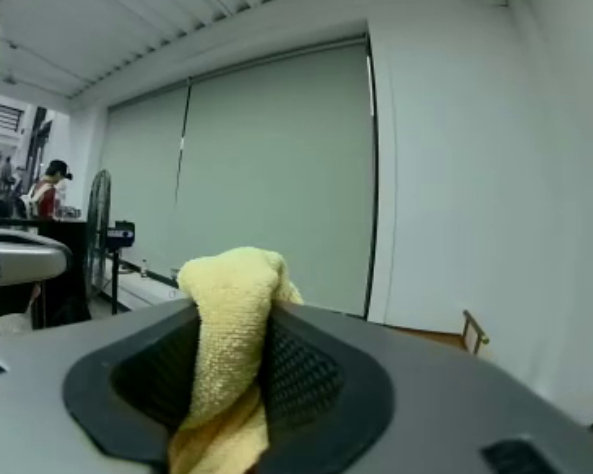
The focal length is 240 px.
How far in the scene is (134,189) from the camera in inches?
94.85

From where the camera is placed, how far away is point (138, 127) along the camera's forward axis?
2365mm

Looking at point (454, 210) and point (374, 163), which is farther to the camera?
point (374, 163)

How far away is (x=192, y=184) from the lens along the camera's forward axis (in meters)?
2.108

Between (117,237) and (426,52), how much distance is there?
221.8cm

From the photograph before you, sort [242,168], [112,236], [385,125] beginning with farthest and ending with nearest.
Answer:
[242,168]
[385,125]
[112,236]

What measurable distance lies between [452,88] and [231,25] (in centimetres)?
179.9

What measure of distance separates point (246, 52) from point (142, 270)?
2.448m

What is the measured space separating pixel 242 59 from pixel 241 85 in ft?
0.803

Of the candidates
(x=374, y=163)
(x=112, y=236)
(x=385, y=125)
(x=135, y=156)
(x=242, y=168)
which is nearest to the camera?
(x=112, y=236)

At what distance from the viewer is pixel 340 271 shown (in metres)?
1.732

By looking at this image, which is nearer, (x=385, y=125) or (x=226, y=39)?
(x=385, y=125)

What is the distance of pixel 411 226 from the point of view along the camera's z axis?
137.2 centimetres

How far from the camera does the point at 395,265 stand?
1.418m

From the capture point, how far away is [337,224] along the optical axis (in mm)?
1716

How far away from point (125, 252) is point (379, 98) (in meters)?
2.976

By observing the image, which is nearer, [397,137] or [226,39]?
[397,137]

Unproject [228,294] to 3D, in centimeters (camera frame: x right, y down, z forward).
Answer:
(-2.3, 2.1, 8.6)

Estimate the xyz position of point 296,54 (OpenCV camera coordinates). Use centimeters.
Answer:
(6.2, -147.6, 167.1)

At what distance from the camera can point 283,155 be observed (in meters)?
1.803

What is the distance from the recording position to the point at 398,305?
4.673 feet

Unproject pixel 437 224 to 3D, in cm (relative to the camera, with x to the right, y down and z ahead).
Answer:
(77.6, -4.0, 132.2)

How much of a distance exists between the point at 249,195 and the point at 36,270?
6.015ft
